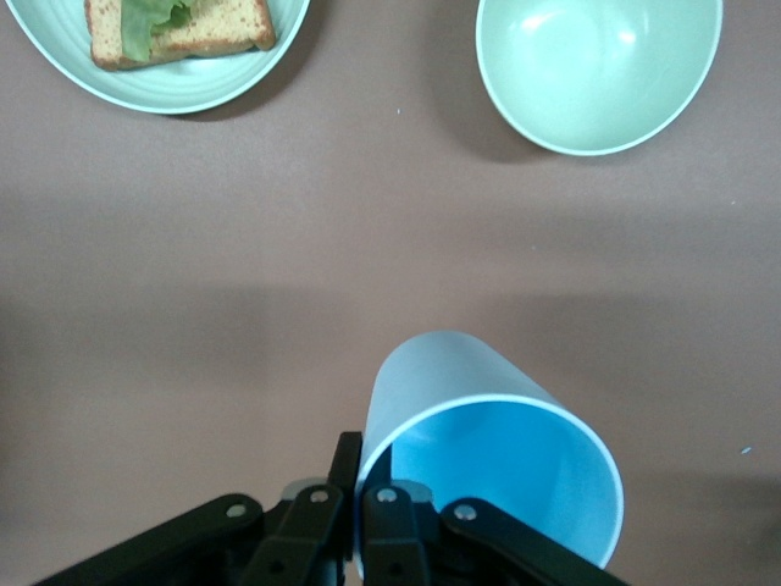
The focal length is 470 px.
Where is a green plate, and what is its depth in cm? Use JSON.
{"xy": [232, 79], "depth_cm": 31.0}
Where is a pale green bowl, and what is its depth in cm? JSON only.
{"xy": [598, 73], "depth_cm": 30.5}
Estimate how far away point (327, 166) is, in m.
0.331
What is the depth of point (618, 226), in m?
0.338
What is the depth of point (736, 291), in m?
0.347
